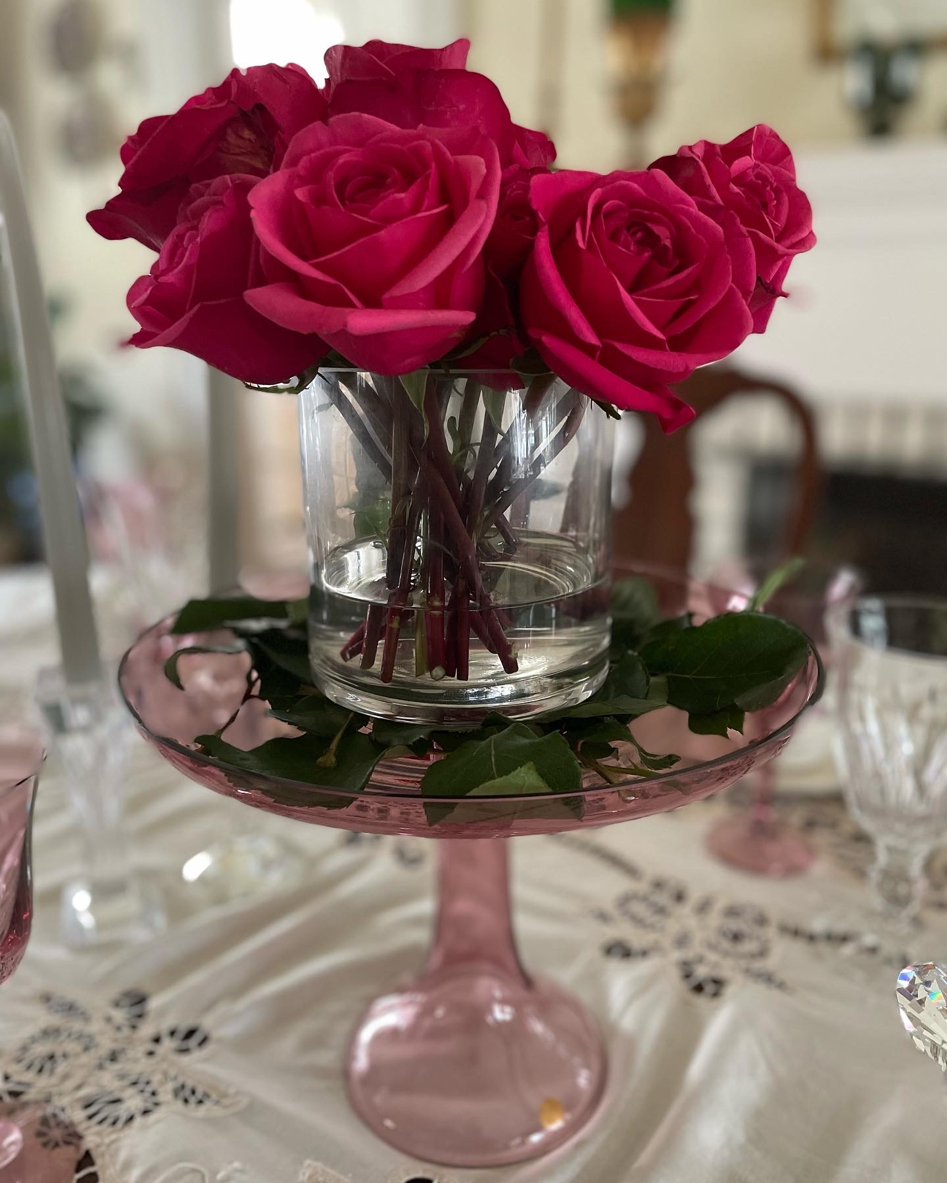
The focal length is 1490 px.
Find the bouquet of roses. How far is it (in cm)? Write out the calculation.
Position in the image: (444, 289)
Opposite edges: (95, 212), (716, 360)
Apparent span = √((716 − 95)² + (360 − 212)²) = 638 px
Real span ≈ 21.5 cm
Distance from the camera = focal length × real span ÷ apparent span = 1490 × 21.5 ÷ 638 = 50.2 cm
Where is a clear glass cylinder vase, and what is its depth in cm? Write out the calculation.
Position in the image: (456, 543)
Opposite edges: (430, 372), (482, 716)
Apparent span = √((482 − 430)² + (716 − 372)²) = 348 px
Real span ≈ 12.7 cm
Distance from the camera = focal length × real span ÷ apparent span = 1490 × 12.7 ÷ 348 = 54.4 cm
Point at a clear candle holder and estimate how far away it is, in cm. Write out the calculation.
Position in the image: (96, 816)
Opposite edges: (58, 670), (118, 940)
Apparent span = √((118 − 58)² + (940 − 670)²) = 277 px
Real span ≈ 13.3 cm
Distance from the camera = focal length × real span ÷ apparent span = 1490 × 13.3 ÷ 277 = 71.5 cm
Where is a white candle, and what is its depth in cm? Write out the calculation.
Position in the image: (221, 480)
Opposite edges: (219, 372), (224, 589)
Apparent span = √((224 − 219)² + (589 − 372)²) = 217 px
Real span ≈ 11.9 cm
Distance from the camera = focal length × real span ÷ apparent span = 1490 × 11.9 ÷ 217 = 81.7 cm
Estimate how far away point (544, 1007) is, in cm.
66.3
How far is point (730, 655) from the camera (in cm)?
58.5
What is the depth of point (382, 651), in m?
0.55
